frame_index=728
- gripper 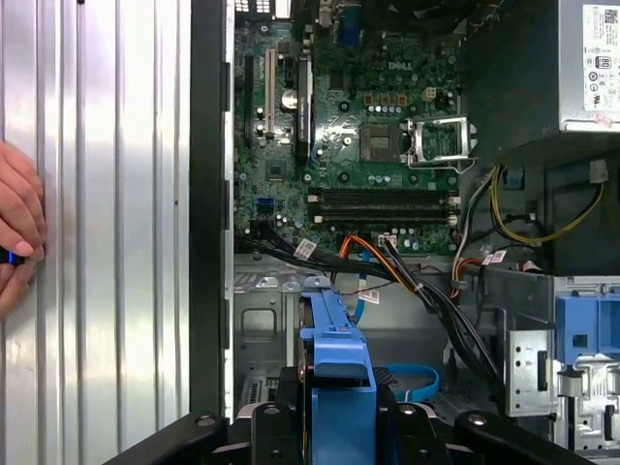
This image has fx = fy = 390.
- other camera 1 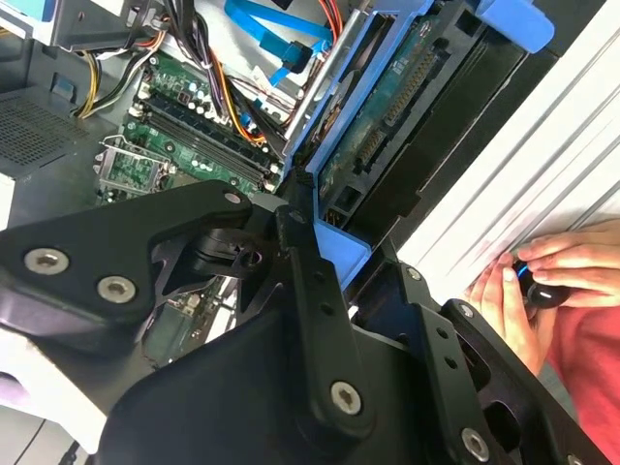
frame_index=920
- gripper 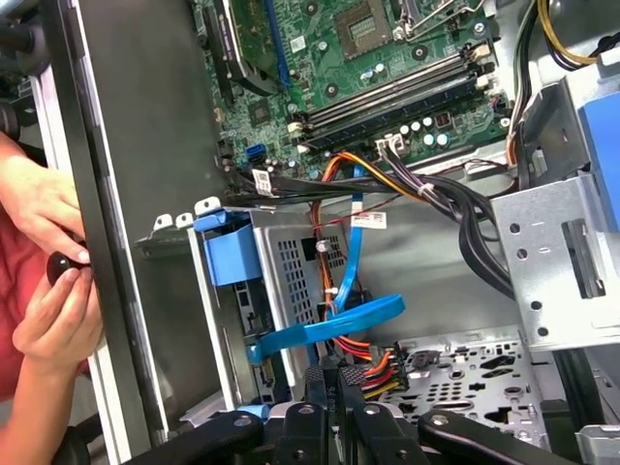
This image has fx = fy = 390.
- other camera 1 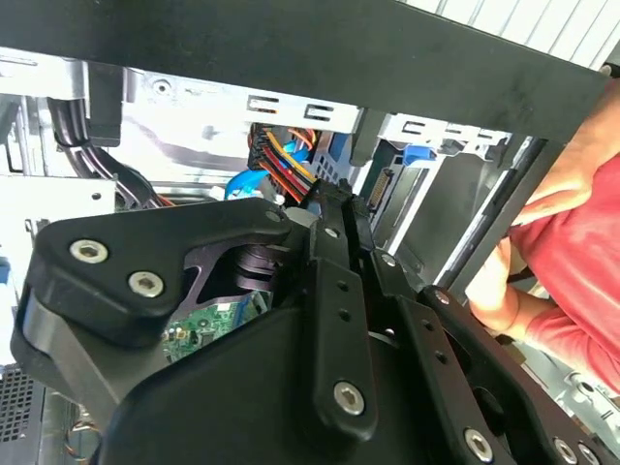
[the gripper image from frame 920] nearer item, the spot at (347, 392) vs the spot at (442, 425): spot at (442, 425)
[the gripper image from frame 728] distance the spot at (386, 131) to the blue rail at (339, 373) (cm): 33.2
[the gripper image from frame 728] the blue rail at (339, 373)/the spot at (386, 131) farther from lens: spot at (386, 131)
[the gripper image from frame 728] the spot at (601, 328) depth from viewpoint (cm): 26.8
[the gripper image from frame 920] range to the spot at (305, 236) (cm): 26.7
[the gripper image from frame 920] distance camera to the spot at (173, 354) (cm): 25.6
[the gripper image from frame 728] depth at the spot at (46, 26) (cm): 40.3
